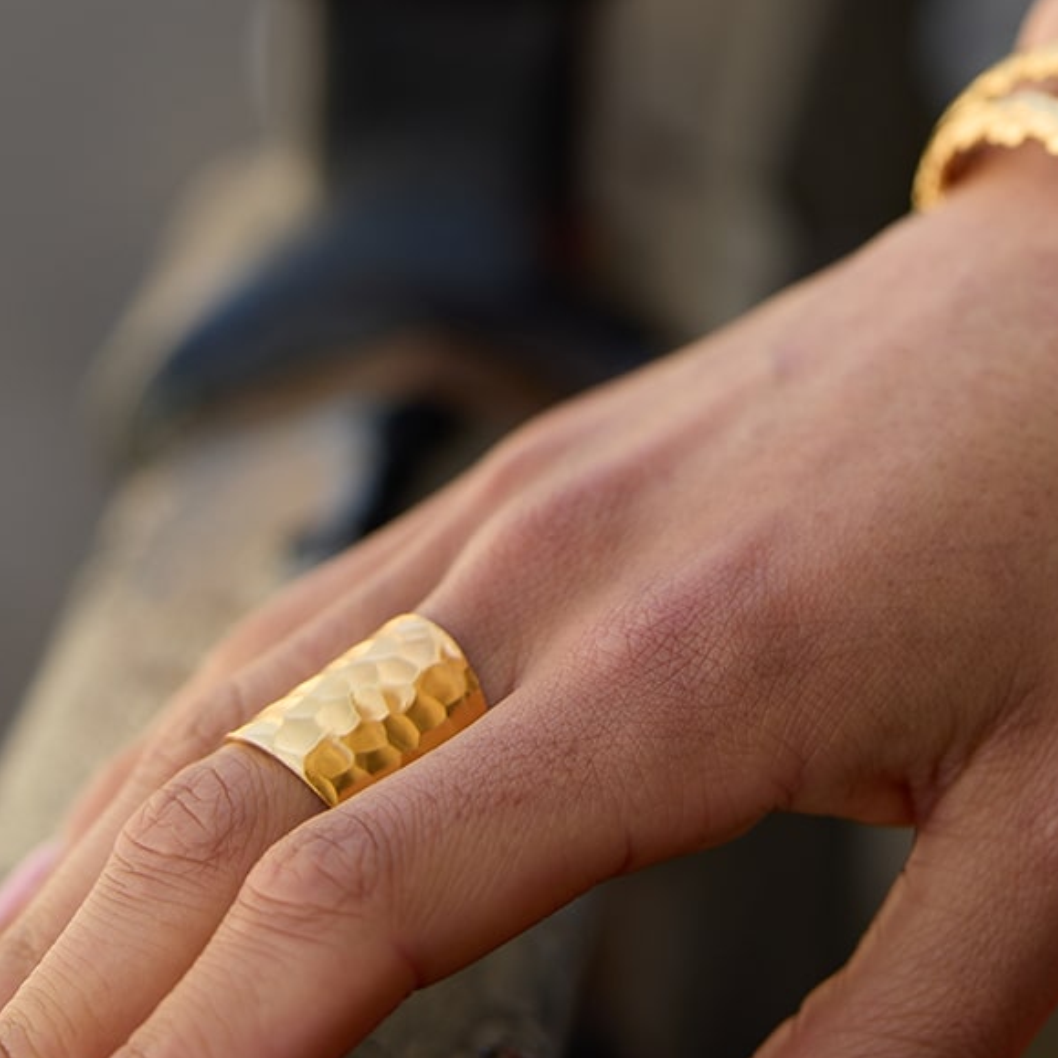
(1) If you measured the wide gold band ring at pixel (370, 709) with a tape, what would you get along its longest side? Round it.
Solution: At full length, the wide gold band ring at pixel (370, 709) measures close to 2 centimeters.
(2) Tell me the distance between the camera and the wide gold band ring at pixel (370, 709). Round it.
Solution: Seen from the camera, the wide gold band ring at pixel (370, 709) lies at a depth of 31 centimeters.
